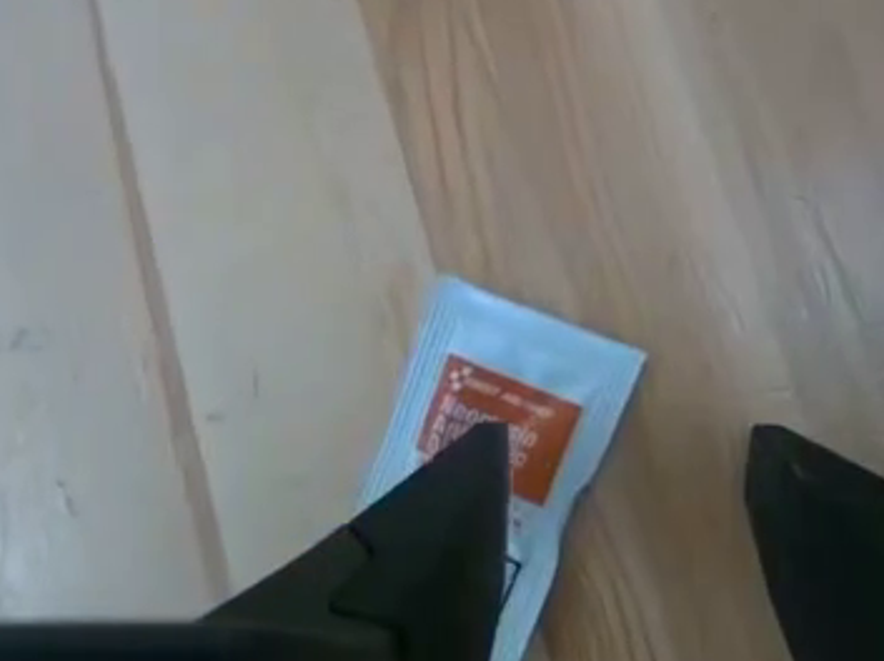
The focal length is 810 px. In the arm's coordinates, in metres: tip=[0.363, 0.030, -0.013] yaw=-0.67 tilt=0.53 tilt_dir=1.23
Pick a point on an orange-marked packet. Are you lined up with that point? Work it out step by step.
Orange-marked packet: pixel (544, 441)
Going straight down, the gripper lands at: (635, 454)
Offset right in the picture ≈ -0.012 m
Offset up in the picture ≈ 0.002 m
Picture right, in the arm's axes = (cos(yaw), sin(yaw)) = (cos(-0.67), sin(-0.67)) = (0.784, -0.621)
Picture up, in the arm's axes = (-sin(yaw), cos(yaw)) = (0.621, 0.784)
Move = offset right × picture right + offset up × picture up = -0.012 × (0.784, -0.621) + 0.002 × (0.621, 0.784) = (-0.008, 0.009) m
New position = tip + move = (0.363, 0.030) + (-0.008, 0.009) = (0.355, 0.039) m
Distance to move = √((-0.008)² + 0.009²) = 0.012 m
Lined up (within 0.02 m)? 0.012 < 0.02, so yes
